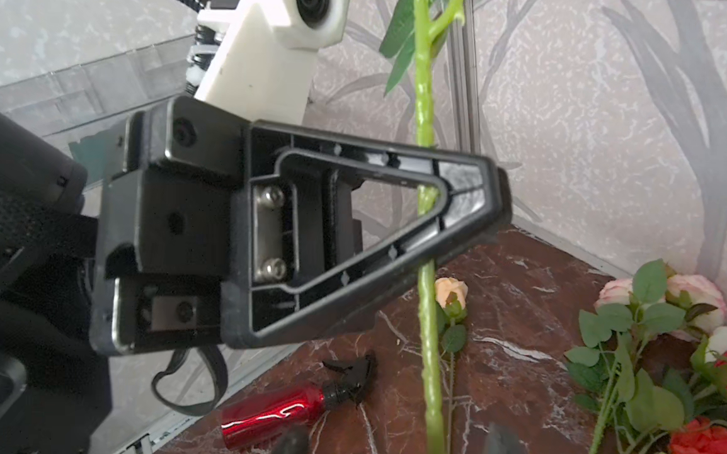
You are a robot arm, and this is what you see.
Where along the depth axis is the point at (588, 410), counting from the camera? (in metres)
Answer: ~0.474 m
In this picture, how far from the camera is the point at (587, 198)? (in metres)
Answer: ~0.625 m
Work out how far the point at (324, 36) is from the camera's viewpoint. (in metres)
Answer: ~0.171 m
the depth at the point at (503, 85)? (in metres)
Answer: ~0.660 m
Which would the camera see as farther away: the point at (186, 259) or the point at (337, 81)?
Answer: The point at (337, 81)
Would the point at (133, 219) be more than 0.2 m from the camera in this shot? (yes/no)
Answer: No
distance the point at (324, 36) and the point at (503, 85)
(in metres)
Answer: ~0.563 m
